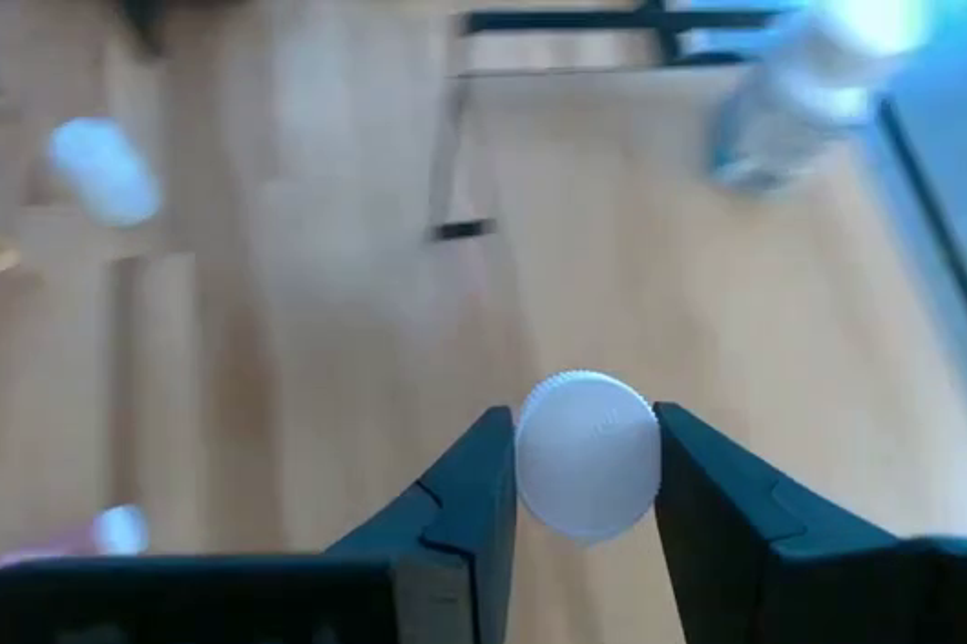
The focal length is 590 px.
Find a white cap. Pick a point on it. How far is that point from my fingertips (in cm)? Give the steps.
Where the fingertips would meet: pixel (585, 429), depth ≈ 10.9 cm
White cap: pixel (586, 427), depth ≈ 9.7 cm
Forward = object depth - fingertip depth = 9.7 - 10.9 = -1.2 cm
Right of the fingertips ≈ -0.1 cm
Down from the fingertips ≈ -0.2 cm
Distance = sqrt(forward^2 + right^2 + down^2) = sqrt((-1.2)^2 + (-0.1)^2 + (-0.2)^2) = 1.2 cm
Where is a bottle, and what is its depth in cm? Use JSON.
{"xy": [801, 101], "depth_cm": 22.3}
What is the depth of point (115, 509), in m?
0.292
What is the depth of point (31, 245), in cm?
34.1
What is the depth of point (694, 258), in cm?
25.7
